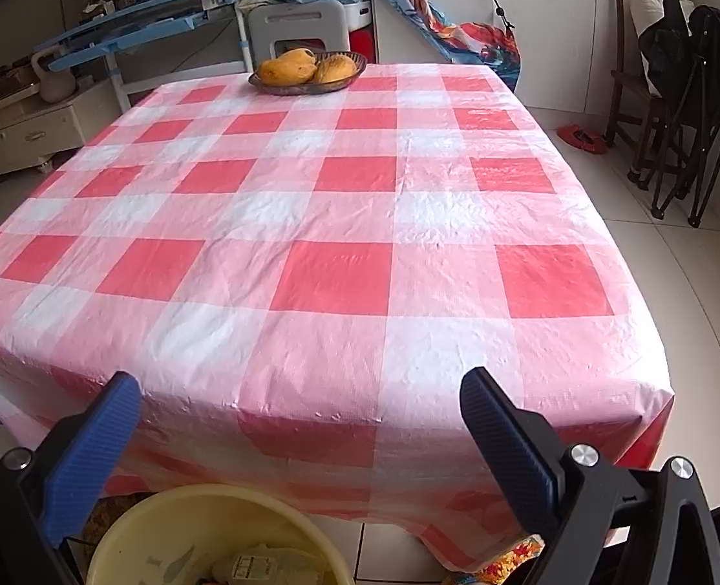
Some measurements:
Which object has the greater depth, pixel (53, 16) or pixel (20, 323)? Use a full sentence.
Between pixel (20, 323) and pixel (53, 16), the one that lies farther from the camera is pixel (53, 16).
Now find how far the yellow bin at (145, 554) is from pixel (287, 154). Measure in cm. Use a full sentence.
Pixel (287, 154) and the yellow bin at (145, 554) sit about 38.4 centimetres from each other.
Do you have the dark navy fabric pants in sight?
No.
